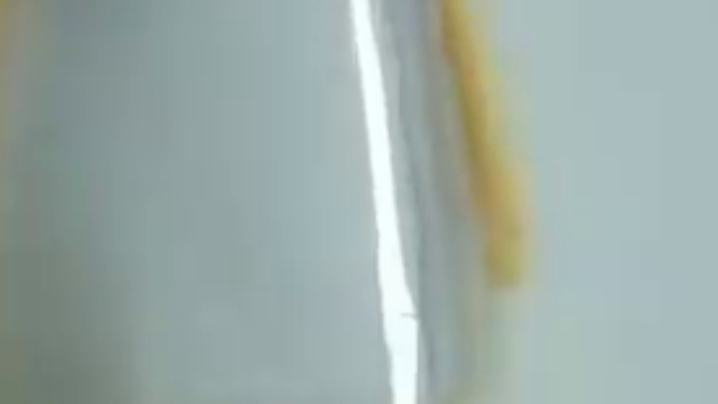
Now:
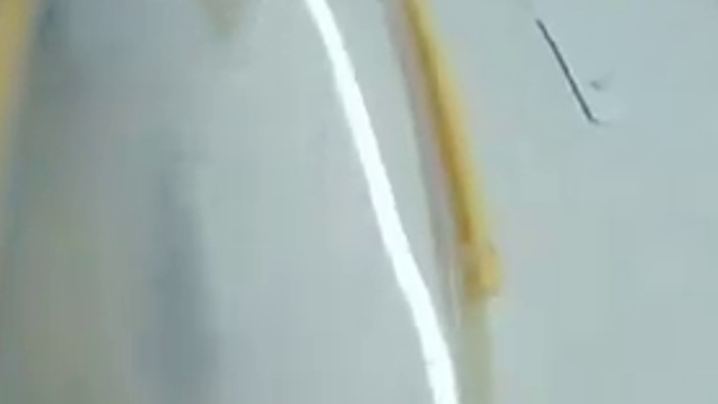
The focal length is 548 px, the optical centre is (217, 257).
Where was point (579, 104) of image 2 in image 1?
out of view
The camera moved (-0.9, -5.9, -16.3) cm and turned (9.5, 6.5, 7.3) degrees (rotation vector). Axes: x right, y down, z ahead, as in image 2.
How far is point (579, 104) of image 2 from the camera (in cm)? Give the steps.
In image 1: out of view, so can't triangulate
Depth ≈ 40.9 cm
